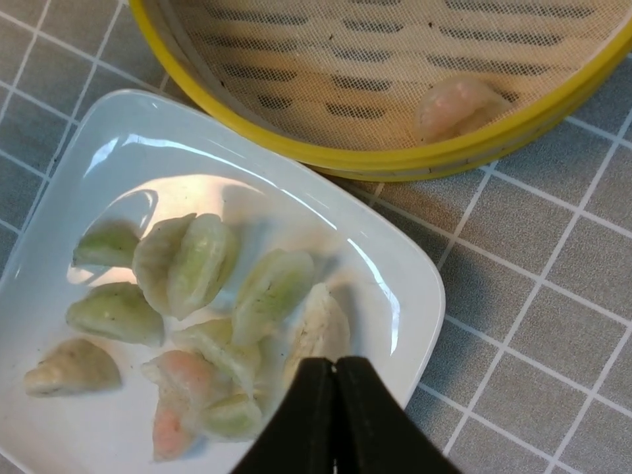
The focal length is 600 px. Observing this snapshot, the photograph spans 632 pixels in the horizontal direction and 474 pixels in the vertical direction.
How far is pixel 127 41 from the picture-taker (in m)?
0.384

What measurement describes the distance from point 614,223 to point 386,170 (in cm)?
12.7

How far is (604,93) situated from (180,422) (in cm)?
28.9

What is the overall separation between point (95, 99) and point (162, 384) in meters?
0.188

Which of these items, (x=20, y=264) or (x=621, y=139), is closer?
(x=621, y=139)

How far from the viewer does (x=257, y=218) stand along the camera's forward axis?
0.345 metres

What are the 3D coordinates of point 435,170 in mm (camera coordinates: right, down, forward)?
(57, -32, 288)

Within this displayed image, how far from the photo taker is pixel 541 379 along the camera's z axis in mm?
312

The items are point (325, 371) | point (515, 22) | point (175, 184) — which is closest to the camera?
point (325, 371)

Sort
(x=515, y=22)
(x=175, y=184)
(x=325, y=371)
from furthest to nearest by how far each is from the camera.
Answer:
(x=175, y=184) → (x=515, y=22) → (x=325, y=371)

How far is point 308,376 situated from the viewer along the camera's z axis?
104 millimetres

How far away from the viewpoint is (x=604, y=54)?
0.809 feet

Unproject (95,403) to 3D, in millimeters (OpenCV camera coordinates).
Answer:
(-137, 103, 370)

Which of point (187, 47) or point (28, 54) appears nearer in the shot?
point (187, 47)

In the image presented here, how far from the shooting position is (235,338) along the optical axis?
322 mm

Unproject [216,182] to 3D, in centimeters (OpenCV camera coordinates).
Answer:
(-5.9, -3.2, 35.2)

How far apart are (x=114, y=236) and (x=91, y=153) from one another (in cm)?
5.3

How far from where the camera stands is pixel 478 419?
12.57 inches

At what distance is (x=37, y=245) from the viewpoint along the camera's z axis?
37.1 cm

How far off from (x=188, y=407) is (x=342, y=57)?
0.691 ft

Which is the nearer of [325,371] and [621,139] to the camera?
[325,371]

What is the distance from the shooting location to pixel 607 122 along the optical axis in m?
0.308

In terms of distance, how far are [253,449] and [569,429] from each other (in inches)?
10.80
